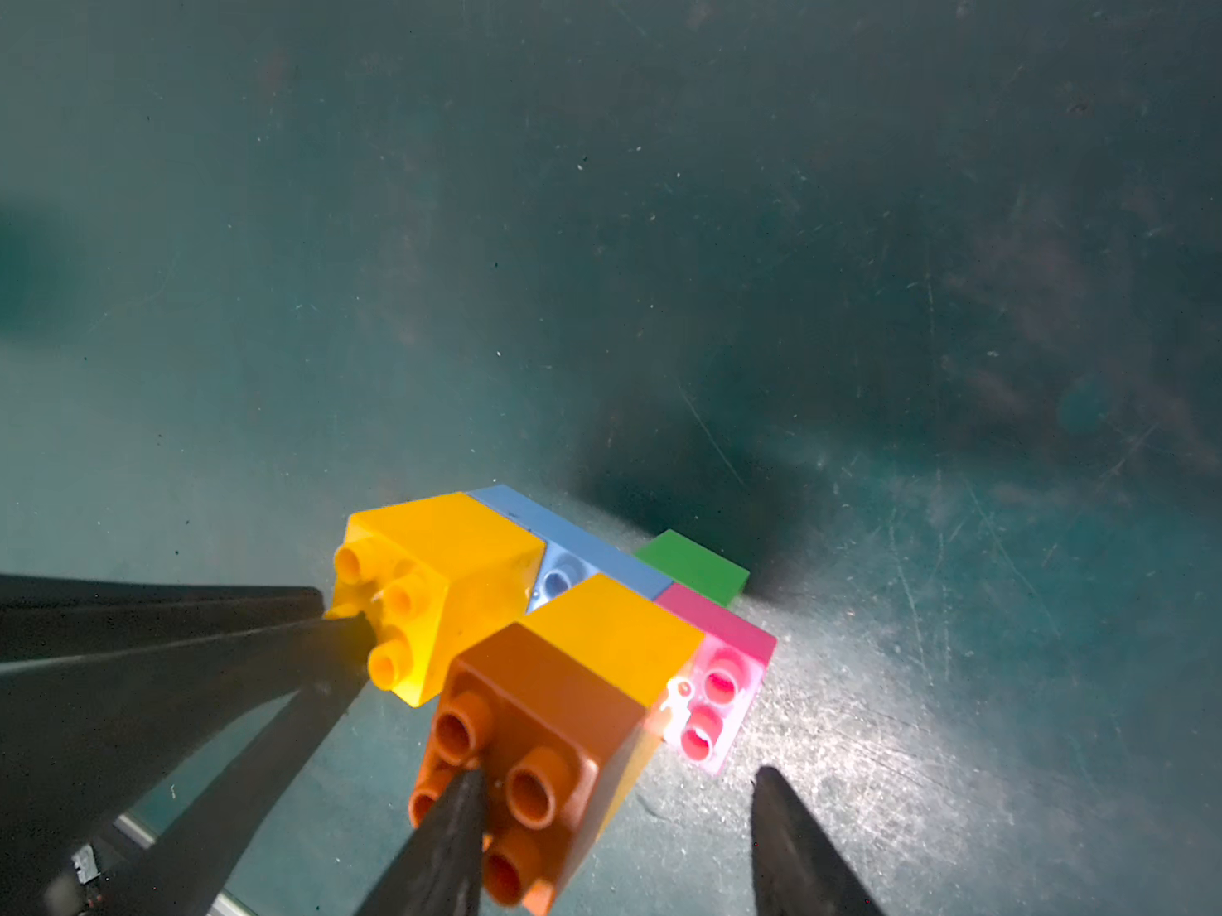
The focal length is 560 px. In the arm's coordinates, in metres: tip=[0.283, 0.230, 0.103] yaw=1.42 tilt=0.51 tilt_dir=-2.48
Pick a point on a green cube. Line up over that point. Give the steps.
Green cube: pixel (671, 553)
Where the gripper would land: (604, 807)
Offset right in the image ≈ -0.010 m (as if seen from straight overhead; perspective puts the point's pixel right of the landing spot)
Offset up in the image ≈ 0.025 m
Image right, in the arm's axes = (cos(yaw), sin(yaw)) = (cos(1.42), sin(1.42)) = (0.150, 0.989)
Image up, in the arm's axes = (-sin(yaw), cos(yaw)) = (-0.989, 0.150)
Move = offset right × image right + offset up × image up = -0.010 × (0.150, 0.989) + 0.025 × (-0.989, 0.150) = (-0.026, -0.006) m
Goal = tip + move = (0.283, 0.230) + (-0.026, -0.006) = (0.257, 0.224) m
Length of the move = √((-0.026)² + (-0.006)²) = 0.027 m
Already lined up (within 0.02 m)? 0.027 ≥ 0.02, so no
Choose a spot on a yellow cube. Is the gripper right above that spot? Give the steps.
Yellow cube: pixel (434, 561)
Where the gripper would land: (604, 807)
Offset right in the image ≈ -0.042 m
Offset up in the image ≈ 0.034 m
Image right, in the arm's axes = (cos(yaw), sin(yaw)) = (cos(1.42), sin(1.42)) = (0.150, 0.989)
Image up, in the arm's axes = (-sin(yaw), cos(yaw)) = (-0.989, 0.150)
Move = offset right × image right + offset up × image up = -0.042 × (0.150, 0.989) + 0.034 × (-0.989, 0.150) = (-0.040, -0.036) m
Goal = tip + move = (0.283, 0.230) + (-0.040, -0.036) = (0.243, 0.194) m
Length of the move = √((-0.040)² + (-0.036)²) = 0.054 m
Lined up (within 0.02 m)? 0.054 ≥ 0.02, so no
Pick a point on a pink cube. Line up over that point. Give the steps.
Pink cube: pixel (716, 688)
Where the gripper would land: (604, 807)
Offset right in the image ≈ 0.012 m
Offset up in the image ≈ 0.008 m
Image right, in the arm's axes = (cos(yaw), sin(yaw)) = (cos(1.42), sin(1.42)) = (0.150, 0.989)
Image up, in the arm's axes = (-sin(yaw), cos(yaw)) = (-0.989, 0.150)
Move = offset right × image right + offset up × image up = 0.012 × (0.150, 0.989) + 0.008 × (-0.989, 0.150) = (-0.006, 0.013) m
Goal = tip + move = (0.283, 0.230) + (-0.006, 0.013) = (0.277, 0.243) m
Length of the move = √((-0.006)² + 0.013²) = 0.014 m
Already lined up (within 0.02 m)? 0.014 < 0.02, so yes
